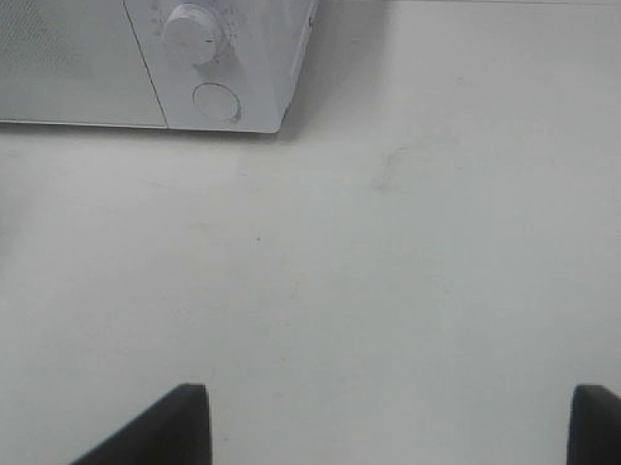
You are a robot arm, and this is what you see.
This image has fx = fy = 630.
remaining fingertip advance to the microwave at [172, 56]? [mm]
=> About 374 mm
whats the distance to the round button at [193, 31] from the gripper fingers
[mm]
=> About 387 mm
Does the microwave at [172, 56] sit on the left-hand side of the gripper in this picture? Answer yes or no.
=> Yes
